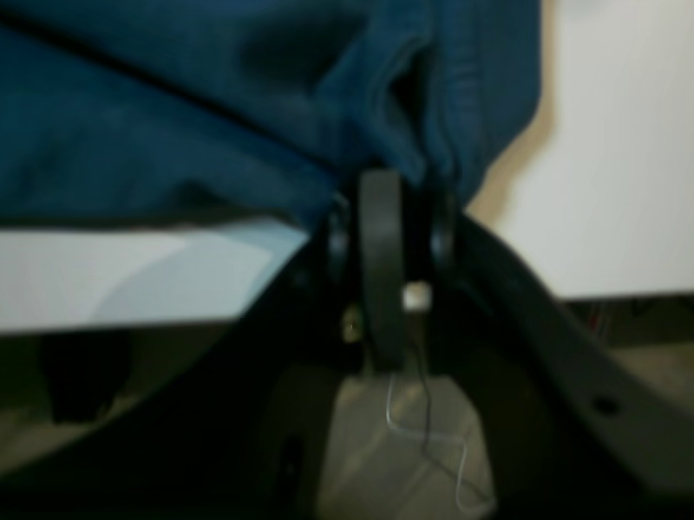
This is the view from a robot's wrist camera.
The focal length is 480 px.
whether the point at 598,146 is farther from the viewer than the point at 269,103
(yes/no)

Yes.

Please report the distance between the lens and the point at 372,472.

Around 44.5 in.

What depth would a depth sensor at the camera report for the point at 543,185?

Around 5.6 in.

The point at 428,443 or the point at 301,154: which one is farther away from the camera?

The point at 428,443.

